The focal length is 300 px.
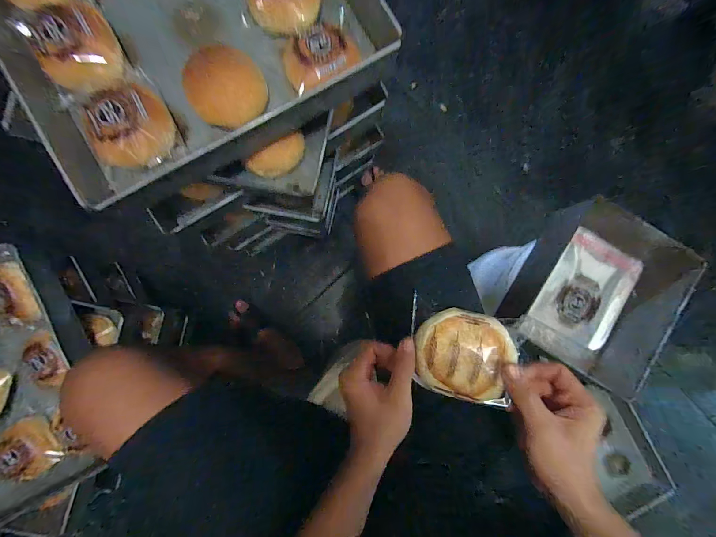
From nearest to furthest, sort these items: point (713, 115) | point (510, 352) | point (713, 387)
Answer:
point (510, 352) → point (713, 115) → point (713, 387)

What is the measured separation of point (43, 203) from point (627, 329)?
106.3 cm

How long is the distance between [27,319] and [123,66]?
46.0 cm

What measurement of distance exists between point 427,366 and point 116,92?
0.466 m

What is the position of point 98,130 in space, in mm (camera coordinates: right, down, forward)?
(-297, -158, 346)

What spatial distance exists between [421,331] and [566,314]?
388mm

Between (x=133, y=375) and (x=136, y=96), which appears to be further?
(x=133, y=375)

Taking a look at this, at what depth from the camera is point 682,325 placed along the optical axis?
0.450 m

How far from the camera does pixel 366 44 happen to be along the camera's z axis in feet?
1.363

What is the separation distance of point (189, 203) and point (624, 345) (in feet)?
2.487

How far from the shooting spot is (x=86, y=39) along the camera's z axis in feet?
1.181

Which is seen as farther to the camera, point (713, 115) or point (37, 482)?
point (37, 482)

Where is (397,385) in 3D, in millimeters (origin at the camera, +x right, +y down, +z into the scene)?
(41, 122, 317)

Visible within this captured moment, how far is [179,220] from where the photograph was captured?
47.2 centimetres

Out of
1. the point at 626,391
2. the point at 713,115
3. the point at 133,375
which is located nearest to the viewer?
the point at 713,115

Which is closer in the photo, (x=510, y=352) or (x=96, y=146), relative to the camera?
(x=510, y=352)

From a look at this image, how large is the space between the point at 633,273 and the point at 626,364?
172mm

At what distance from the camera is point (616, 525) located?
0.261m

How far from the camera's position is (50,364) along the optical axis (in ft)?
1.650

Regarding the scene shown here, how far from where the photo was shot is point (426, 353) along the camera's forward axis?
0.321 m

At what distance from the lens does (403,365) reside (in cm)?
32.2

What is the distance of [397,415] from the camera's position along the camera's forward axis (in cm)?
31.5

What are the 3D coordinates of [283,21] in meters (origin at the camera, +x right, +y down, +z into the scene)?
(-0.094, -0.312, 0.382)
